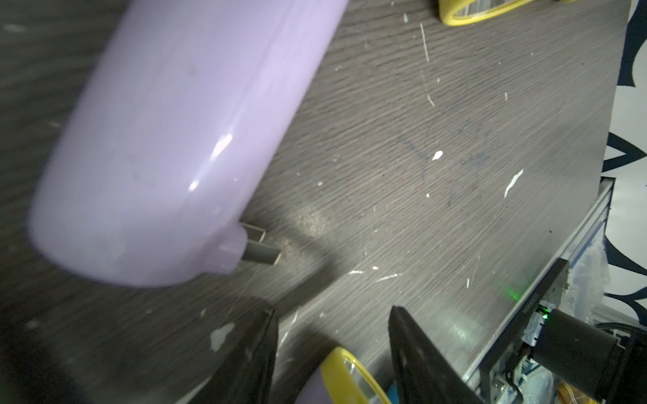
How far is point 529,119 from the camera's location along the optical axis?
0.183 meters

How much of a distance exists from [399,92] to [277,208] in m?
0.076

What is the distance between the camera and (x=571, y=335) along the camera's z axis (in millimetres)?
233

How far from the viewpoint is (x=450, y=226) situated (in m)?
0.153

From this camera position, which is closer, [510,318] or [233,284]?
[233,284]

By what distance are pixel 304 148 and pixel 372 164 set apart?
0.116 ft

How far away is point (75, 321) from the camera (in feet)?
0.209

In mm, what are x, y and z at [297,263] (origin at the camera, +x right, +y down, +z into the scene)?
(-14, 28, 97)

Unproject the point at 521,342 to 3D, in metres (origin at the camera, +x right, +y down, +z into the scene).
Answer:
(0.217, 0.158, 0.256)

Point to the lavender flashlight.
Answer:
[168, 139]

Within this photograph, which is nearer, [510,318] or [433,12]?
[433,12]

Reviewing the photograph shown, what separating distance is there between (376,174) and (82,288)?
109mm

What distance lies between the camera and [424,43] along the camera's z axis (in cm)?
11.0

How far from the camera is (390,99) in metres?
0.105

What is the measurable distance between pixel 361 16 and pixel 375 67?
0.018 metres

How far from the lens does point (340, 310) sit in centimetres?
11.5

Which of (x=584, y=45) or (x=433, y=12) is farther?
(x=584, y=45)

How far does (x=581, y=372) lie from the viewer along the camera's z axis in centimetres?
22.1

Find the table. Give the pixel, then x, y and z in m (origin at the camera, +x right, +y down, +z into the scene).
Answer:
(455, 146), at (0.077, -0.027, 0.139)
